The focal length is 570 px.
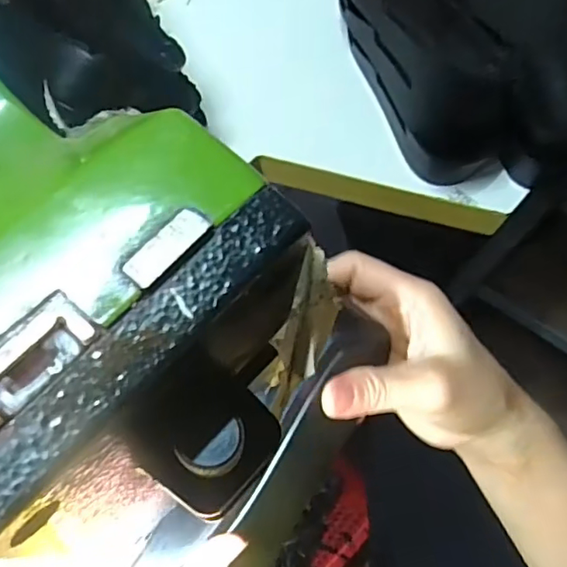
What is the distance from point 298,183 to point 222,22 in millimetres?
192

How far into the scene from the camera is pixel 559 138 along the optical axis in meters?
0.511

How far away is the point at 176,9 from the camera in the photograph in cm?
60.1

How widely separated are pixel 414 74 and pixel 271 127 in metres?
0.137

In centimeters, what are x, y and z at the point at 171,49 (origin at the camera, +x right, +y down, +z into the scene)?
(-9.8, -19.9, 50.0)

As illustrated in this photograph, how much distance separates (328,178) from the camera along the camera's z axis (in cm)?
55.4

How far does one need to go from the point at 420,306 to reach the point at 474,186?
0.944 ft

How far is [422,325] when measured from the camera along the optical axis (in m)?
0.293

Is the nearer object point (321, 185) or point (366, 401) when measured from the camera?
point (366, 401)

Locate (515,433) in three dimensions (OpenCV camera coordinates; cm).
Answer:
(12.0, 7.9, 30.5)

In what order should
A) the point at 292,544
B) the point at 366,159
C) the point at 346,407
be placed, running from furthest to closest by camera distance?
1. the point at 292,544
2. the point at 366,159
3. the point at 346,407

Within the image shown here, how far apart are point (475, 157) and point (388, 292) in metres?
0.273

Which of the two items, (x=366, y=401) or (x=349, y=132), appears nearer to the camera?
(x=366, y=401)

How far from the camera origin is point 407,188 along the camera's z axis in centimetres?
54.1

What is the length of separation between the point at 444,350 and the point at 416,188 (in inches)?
11.13

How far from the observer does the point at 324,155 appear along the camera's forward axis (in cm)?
55.9

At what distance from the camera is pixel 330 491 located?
1.051 m

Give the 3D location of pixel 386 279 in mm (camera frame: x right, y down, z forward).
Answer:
(52, -1, 298)

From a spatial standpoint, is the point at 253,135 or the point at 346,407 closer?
the point at 346,407

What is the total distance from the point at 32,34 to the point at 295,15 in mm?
318

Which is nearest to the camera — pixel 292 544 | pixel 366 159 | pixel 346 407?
pixel 346 407

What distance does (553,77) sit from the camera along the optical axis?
51.9 cm

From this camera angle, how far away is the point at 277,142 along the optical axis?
0.560 m
